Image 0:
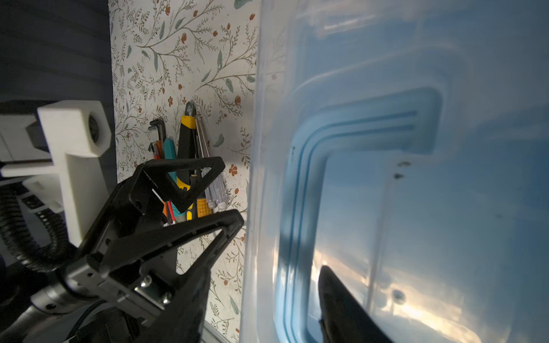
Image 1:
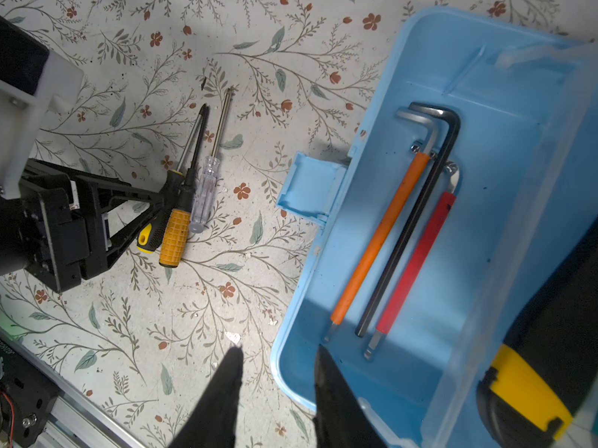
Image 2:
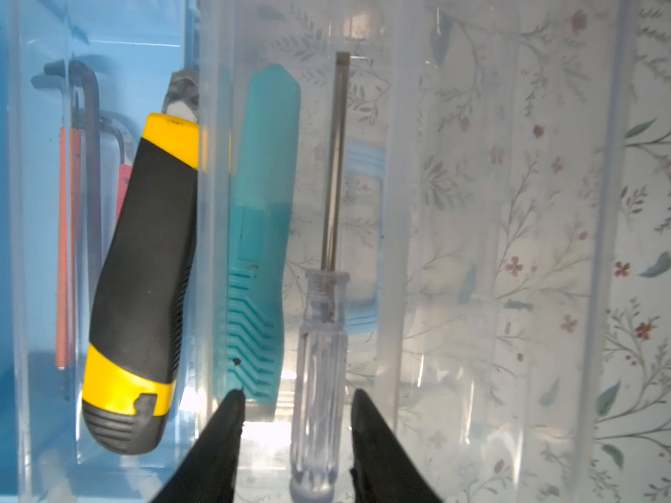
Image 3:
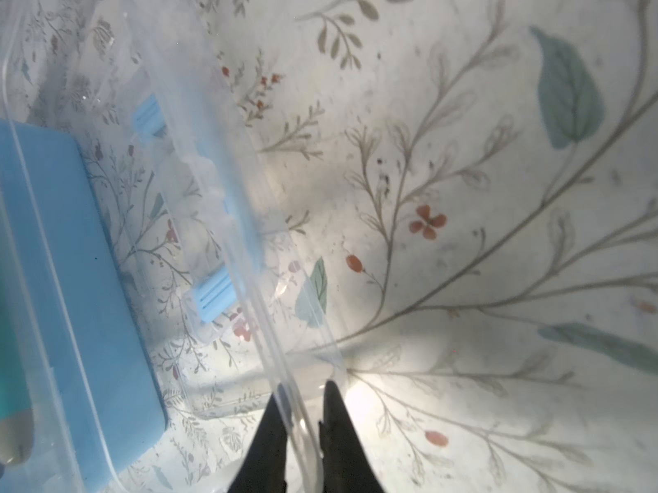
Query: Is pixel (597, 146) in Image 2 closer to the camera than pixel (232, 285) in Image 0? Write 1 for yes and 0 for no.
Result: 1
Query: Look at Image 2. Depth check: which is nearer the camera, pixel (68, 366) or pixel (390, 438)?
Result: Pixel (390, 438)
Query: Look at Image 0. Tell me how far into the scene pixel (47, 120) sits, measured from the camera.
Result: Approx. 10.8 centimetres
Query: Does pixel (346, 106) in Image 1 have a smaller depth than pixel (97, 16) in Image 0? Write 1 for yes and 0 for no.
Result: 1
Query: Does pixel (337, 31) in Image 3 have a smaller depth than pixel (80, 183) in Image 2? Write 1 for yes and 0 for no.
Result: 1
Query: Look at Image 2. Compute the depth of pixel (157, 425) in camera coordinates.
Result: Approx. 12.0 centimetres
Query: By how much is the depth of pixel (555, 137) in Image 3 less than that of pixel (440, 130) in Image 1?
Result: 13.7 centimetres
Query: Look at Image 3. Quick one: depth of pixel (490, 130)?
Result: Approx. 9.5 centimetres
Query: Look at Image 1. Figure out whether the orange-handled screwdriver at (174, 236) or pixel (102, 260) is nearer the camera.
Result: Pixel (102, 260)
